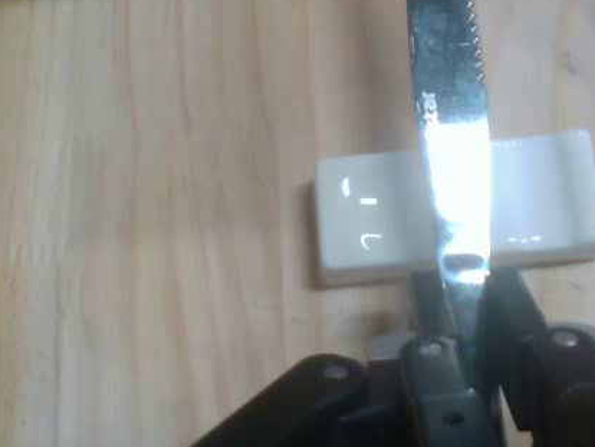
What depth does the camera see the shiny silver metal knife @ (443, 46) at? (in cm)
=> 18.0
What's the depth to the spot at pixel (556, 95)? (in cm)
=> 24.6
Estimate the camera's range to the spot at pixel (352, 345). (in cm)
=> 23.5
